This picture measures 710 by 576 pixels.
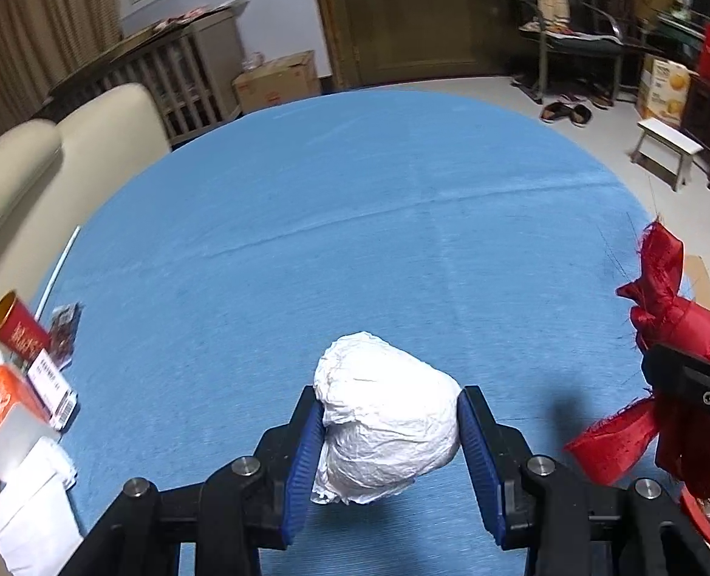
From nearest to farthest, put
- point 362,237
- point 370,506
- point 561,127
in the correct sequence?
point 370,506 → point 362,237 → point 561,127

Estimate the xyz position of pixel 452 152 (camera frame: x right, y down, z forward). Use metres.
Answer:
(0.118, -0.170, 0.430)

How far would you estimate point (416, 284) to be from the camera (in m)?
0.300

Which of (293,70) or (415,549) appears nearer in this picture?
(415,549)

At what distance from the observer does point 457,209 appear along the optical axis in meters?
0.353

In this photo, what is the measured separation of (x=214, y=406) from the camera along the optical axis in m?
0.261

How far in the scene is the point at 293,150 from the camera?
513mm

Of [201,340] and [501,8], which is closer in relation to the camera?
[201,340]

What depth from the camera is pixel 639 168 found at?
1.289m

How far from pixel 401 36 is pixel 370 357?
2.625 m

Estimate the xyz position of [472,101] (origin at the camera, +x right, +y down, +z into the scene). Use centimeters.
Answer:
(18.5, -30.7, 53.4)

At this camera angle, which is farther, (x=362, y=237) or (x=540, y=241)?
(x=362, y=237)

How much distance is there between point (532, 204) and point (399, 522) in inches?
12.21

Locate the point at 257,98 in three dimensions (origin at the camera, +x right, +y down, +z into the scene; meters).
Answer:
(-0.593, -1.112, 1.946)

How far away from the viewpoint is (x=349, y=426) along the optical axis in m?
0.102

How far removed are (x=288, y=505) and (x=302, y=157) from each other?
481 mm

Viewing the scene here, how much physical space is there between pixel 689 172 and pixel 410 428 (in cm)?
189.7

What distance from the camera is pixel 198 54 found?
61.00 inches

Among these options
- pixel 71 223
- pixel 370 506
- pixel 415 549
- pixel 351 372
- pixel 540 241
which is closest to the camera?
pixel 351 372

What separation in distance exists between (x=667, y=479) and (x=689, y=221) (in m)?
1.486

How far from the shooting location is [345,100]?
62.1cm

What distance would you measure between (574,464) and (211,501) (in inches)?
8.18

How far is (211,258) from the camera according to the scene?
1.244ft
